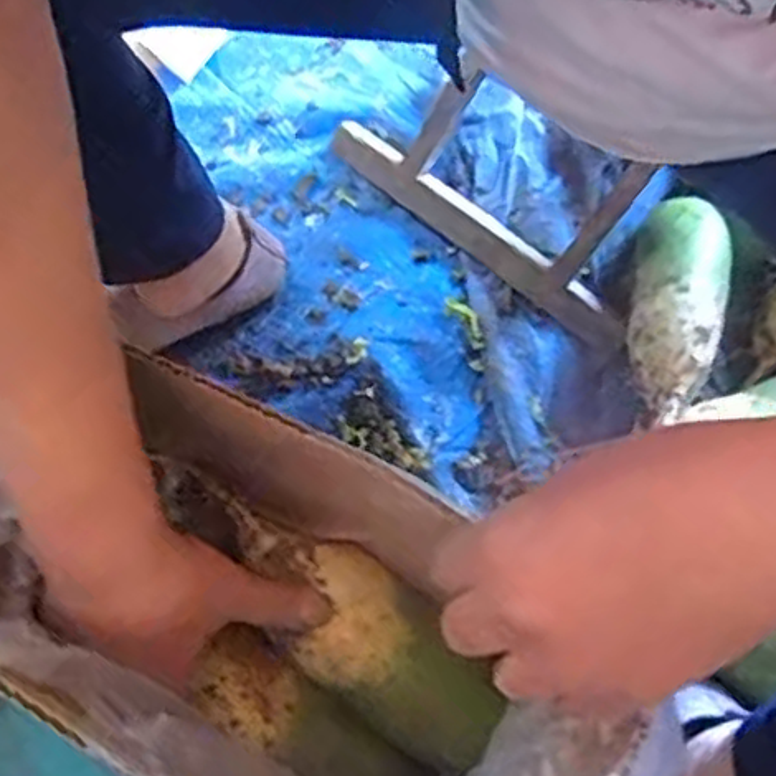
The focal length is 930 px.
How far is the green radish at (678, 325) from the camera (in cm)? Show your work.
Endpoints: (690, 195), (666, 423)
Physical size ≈ 16.8 cm
Size in the image = √((690 - 666)² + (423 - 195)²) = 229 px
Depth = focal length · physical size / size in the image = 930 · 16.8 / 229 = 68.2 cm
